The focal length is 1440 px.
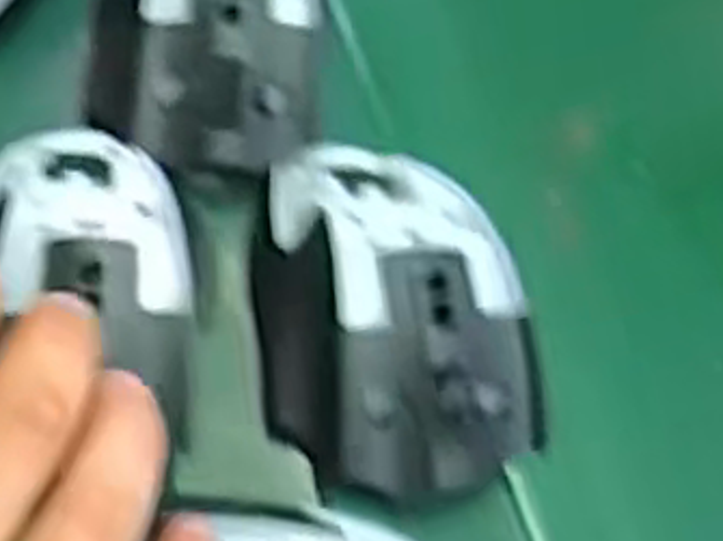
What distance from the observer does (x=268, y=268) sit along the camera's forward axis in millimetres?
415

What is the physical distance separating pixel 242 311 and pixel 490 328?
0.070 m

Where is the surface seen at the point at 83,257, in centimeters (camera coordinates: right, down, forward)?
(-7.4, -0.3, 38.0)

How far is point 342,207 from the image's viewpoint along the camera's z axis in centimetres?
41.7

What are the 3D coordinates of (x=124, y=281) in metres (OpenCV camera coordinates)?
(-0.063, 0.003, 0.380)

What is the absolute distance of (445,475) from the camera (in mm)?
393

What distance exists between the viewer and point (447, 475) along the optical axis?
0.393m

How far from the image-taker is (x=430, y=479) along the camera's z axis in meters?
0.393

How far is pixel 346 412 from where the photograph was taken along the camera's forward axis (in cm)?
39.5

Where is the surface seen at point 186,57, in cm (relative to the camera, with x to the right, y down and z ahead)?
(-5.3, -6.5, 43.6)

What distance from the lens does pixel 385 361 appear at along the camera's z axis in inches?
15.49

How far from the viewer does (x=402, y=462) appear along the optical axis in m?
0.394

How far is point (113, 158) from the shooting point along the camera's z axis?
0.419 meters
